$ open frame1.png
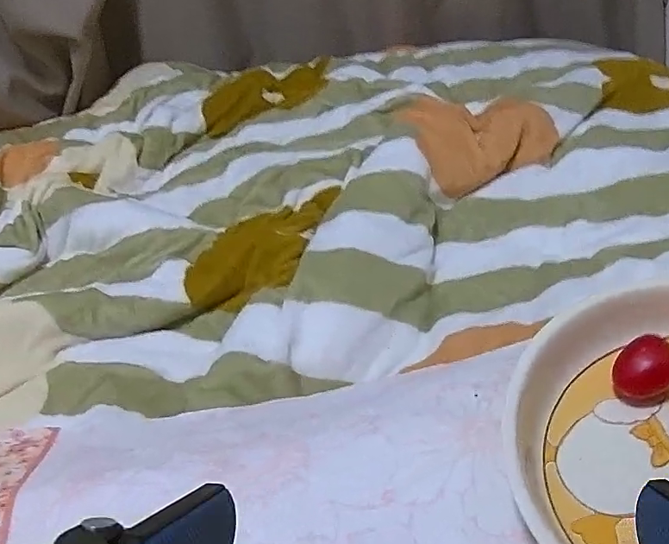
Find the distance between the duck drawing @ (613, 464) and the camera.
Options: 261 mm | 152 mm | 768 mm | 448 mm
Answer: 261 mm
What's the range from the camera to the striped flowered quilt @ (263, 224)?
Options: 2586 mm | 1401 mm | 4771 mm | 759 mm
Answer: 759 mm
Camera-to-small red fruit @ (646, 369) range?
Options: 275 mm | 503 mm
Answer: 275 mm
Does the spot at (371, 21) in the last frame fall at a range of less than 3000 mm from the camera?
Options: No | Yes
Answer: Yes
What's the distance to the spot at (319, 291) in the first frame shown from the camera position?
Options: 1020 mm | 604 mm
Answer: 604 mm
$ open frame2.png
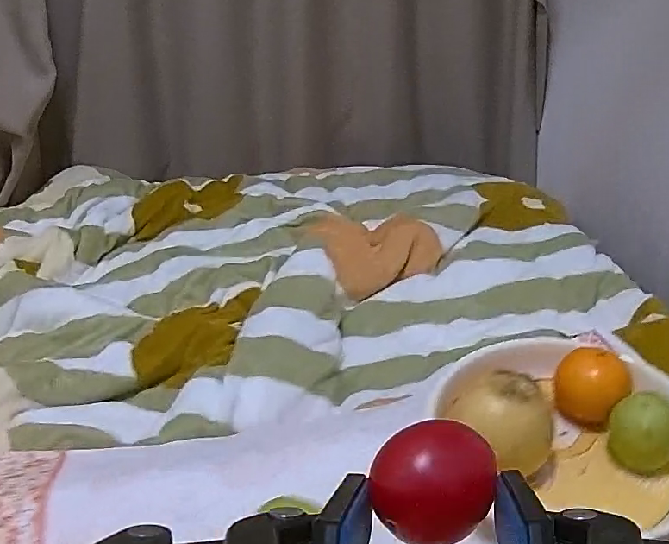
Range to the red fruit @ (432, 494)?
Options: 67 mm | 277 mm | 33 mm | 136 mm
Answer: 136 mm
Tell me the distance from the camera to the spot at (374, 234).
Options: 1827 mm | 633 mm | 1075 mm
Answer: 1075 mm
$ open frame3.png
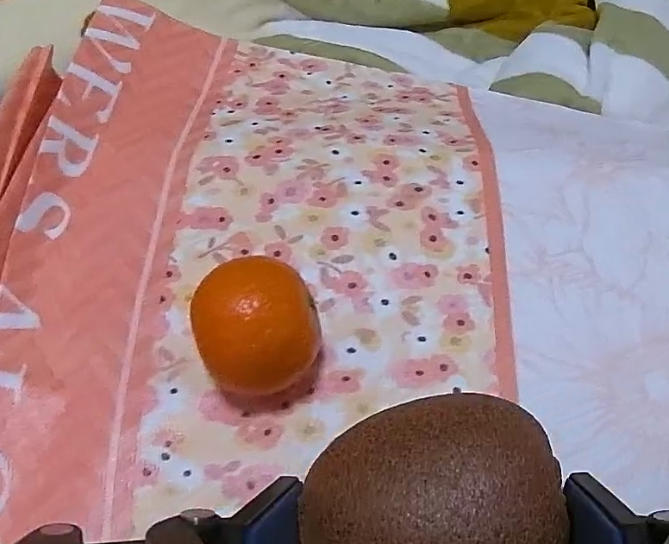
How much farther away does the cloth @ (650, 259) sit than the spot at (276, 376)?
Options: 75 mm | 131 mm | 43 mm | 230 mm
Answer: 43 mm
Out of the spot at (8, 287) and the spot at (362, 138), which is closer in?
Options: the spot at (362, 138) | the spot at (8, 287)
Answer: the spot at (8, 287)
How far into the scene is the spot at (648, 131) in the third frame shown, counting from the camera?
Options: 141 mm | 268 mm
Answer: 268 mm
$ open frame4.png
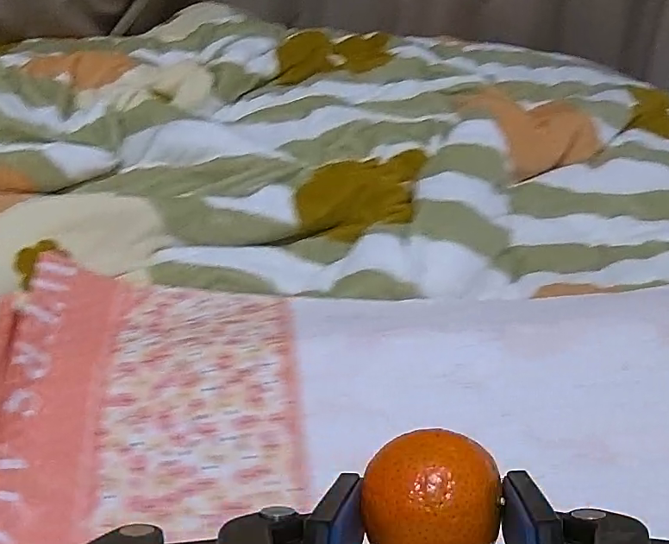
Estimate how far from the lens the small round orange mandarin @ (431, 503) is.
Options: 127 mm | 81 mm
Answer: 127 mm
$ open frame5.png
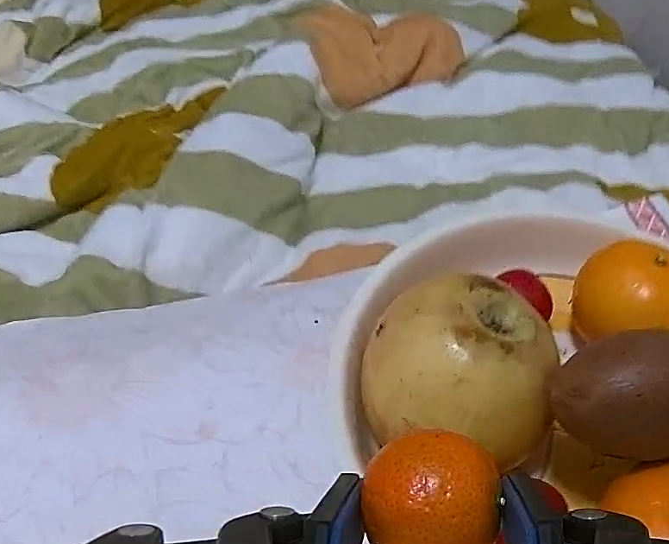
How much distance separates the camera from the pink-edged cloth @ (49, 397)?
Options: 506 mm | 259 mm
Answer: 259 mm
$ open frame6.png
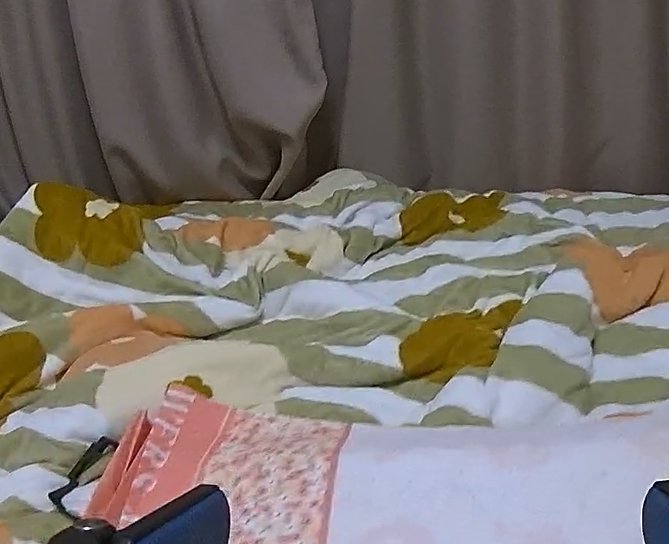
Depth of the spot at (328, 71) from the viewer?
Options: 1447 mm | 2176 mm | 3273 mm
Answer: 1447 mm
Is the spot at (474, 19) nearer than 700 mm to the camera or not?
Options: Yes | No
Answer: No
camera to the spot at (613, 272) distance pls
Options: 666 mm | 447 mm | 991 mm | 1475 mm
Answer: 991 mm
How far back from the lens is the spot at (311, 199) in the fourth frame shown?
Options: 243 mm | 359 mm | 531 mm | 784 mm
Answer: 784 mm
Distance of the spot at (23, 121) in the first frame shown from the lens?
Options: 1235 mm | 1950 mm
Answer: 1235 mm
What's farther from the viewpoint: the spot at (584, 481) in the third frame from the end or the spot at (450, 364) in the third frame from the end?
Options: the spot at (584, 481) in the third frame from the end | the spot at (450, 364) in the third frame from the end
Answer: the spot at (450, 364) in the third frame from the end
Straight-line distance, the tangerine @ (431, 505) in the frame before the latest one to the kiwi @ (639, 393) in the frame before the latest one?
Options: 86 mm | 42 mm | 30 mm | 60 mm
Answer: 86 mm
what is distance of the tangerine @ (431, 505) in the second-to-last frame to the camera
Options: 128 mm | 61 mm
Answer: 128 mm
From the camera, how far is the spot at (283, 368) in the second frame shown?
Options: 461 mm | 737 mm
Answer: 737 mm
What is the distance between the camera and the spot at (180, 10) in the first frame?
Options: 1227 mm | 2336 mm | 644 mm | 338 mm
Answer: 1227 mm
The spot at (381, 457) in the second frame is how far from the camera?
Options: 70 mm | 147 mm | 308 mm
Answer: 147 mm
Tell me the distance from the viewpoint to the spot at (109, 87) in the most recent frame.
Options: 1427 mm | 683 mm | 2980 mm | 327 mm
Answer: 1427 mm
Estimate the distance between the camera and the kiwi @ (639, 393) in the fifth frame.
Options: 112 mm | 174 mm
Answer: 174 mm
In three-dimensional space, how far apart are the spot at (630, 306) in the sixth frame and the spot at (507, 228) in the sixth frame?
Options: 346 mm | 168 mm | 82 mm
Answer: 346 mm
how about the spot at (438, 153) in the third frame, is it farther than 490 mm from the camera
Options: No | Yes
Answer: No
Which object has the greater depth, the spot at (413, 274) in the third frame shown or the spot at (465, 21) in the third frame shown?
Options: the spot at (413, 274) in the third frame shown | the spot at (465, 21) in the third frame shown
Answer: the spot at (465, 21) in the third frame shown
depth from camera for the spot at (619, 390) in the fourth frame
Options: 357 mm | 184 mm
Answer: 357 mm
